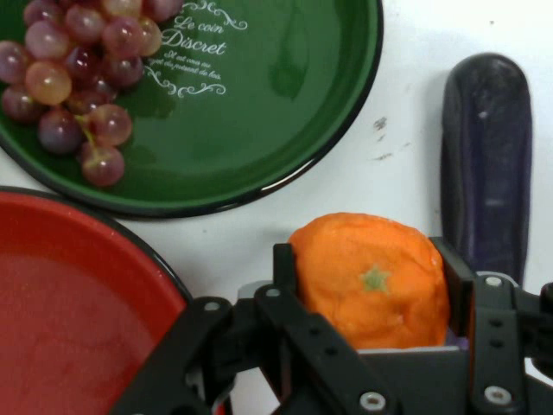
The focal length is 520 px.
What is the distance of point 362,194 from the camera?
0.282 metres

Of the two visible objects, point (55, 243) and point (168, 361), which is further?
point (55, 243)

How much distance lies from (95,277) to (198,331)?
15.7cm

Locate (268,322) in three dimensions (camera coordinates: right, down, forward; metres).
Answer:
(-0.002, 0.029, 0.132)

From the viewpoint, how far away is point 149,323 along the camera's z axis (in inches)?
10.16

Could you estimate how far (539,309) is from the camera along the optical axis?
14.1cm

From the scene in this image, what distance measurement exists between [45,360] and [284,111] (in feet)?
0.585

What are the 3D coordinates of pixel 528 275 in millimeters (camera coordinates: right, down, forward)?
(126, 35, 265)

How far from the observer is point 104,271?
26.3 centimetres

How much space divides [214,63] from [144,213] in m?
0.099

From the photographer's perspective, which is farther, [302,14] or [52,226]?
[302,14]

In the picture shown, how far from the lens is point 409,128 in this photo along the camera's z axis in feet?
0.963

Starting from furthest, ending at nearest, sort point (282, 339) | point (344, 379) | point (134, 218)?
point (134, 218)
point (282, 339)
point (344, 379)

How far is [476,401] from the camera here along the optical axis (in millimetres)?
92

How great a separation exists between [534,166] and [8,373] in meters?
0.291

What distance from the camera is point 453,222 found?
0.259 meters

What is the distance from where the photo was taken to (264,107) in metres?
0.292

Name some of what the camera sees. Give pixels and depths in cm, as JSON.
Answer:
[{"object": "tangerine", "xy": [372, 277], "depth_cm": 16.3}]
